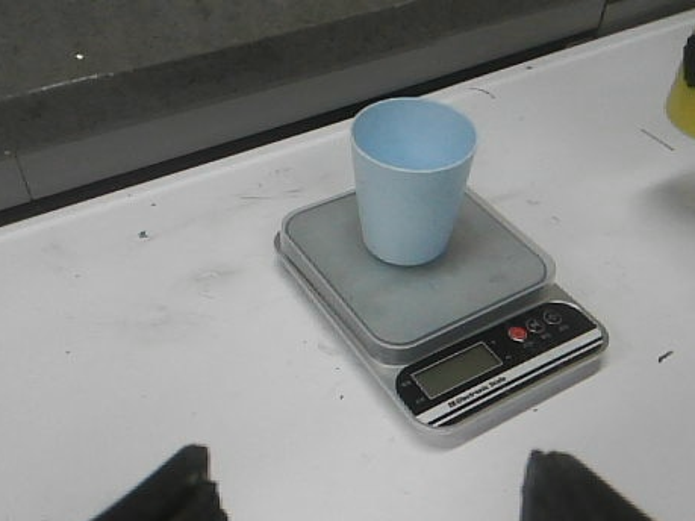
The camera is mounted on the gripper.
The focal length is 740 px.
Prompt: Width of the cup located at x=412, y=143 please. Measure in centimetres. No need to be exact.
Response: roughly 6 centimetres

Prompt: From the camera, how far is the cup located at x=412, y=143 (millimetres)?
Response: Somewhere near 464 millimetres.

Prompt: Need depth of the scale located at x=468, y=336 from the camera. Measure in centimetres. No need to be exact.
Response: Approximately 46 centimetres.

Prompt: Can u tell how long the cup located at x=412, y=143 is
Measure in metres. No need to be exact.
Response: It comes to about 0.10 metres.

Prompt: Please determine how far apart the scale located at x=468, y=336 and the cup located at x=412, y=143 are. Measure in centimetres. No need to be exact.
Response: They're about 13 centimetres apart.

